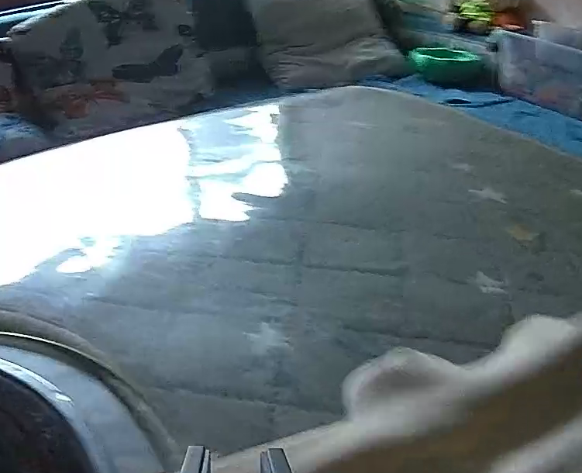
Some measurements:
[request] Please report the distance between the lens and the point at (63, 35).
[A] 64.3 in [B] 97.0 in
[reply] A
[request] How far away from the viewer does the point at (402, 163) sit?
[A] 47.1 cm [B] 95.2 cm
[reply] A
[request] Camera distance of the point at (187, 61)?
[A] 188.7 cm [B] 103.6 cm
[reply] A
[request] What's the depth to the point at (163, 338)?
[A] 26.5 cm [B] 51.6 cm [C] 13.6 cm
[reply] A
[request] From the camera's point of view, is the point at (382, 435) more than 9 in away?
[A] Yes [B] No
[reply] B
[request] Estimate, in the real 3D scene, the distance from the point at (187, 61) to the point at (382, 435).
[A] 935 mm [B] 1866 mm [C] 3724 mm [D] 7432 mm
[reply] B
